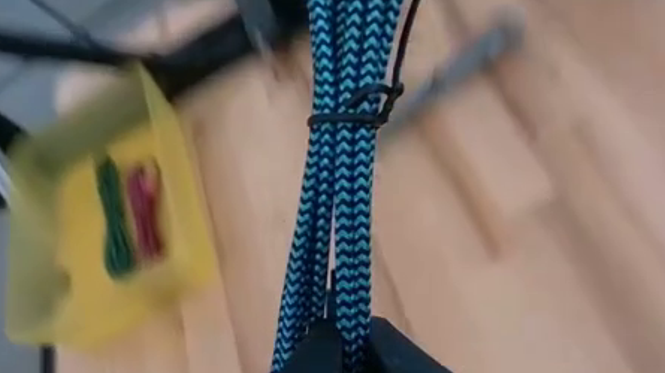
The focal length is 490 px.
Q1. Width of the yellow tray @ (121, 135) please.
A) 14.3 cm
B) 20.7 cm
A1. B)

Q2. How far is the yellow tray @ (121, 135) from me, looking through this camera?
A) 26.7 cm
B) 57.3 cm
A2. B)

